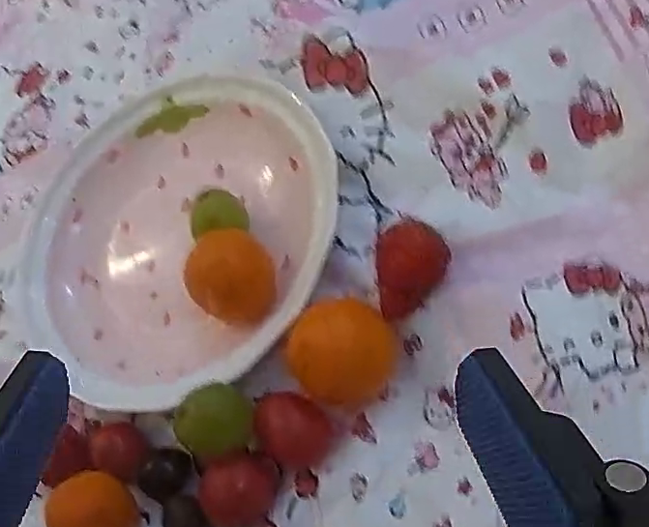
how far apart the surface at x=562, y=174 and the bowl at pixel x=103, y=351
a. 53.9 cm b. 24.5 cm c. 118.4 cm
b. 24.5 cm
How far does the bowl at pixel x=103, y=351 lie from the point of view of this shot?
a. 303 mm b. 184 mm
a. 303 mm
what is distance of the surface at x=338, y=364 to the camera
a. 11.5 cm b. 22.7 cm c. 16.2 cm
b. 22.7 cm
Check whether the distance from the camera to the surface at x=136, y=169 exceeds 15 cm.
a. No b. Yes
b. Yes
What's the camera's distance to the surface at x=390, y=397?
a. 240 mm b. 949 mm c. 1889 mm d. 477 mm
a. 240 mm
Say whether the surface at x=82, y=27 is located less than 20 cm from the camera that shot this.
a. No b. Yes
a. No
